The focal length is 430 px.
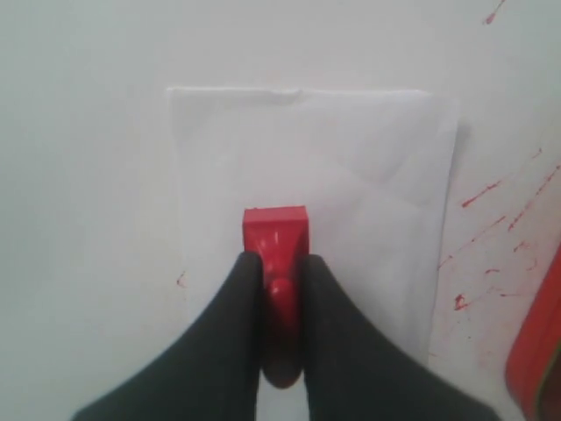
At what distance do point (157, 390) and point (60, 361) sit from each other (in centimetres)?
13.7

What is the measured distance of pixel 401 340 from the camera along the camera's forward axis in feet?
0.604

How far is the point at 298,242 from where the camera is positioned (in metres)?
0.122

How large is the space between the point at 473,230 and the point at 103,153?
150 mm

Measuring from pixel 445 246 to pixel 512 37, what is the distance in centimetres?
8.5

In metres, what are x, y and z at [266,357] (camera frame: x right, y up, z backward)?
(-0.003, -0.042, -0.111)

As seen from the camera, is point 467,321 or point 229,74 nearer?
point 229,74

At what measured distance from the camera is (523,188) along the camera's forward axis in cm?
17.8

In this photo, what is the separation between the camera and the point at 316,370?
88 mm

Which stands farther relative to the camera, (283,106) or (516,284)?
(516,284)

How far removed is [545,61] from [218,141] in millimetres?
131

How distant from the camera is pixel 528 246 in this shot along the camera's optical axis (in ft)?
0.598

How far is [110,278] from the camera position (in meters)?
0.170

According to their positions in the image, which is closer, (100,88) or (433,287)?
(100,88)

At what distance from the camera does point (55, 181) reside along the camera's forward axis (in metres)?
0.163

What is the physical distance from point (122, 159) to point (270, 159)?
0.056 meters

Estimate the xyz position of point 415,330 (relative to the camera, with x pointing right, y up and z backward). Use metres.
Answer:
(0.057, -0.058, -0.184)

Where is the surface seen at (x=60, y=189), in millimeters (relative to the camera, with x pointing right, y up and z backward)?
(-82, 1, -163)

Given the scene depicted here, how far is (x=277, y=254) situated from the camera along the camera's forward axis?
11.9 centimetres

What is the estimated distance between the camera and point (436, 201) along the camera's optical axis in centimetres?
17.5

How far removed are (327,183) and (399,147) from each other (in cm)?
3.1
